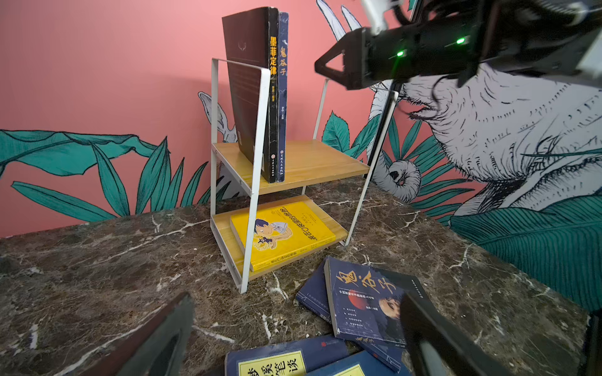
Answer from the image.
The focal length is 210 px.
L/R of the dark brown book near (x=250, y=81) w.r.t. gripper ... Left
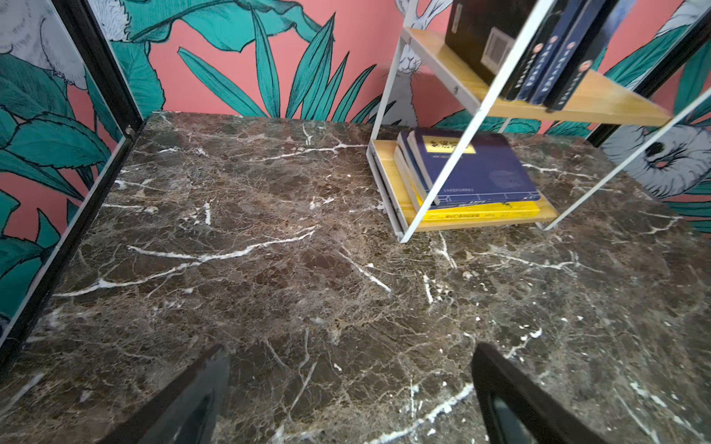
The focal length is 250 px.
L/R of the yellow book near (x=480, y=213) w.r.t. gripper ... Right
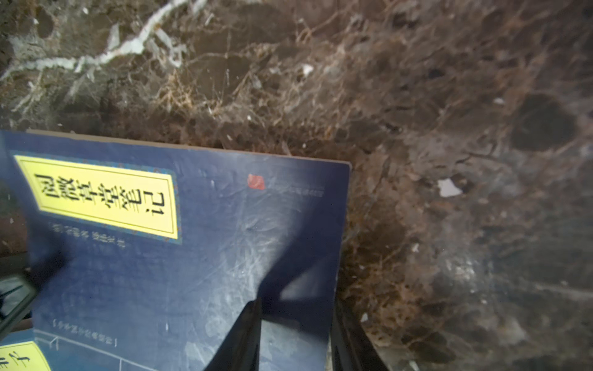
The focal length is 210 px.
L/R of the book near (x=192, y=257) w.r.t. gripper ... Left
